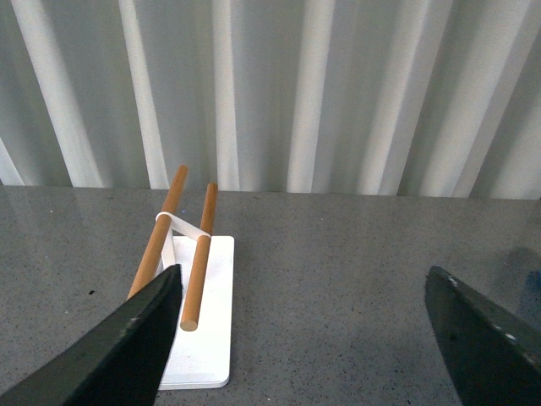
gap fingertips the white stand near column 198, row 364 = 31.6 cm
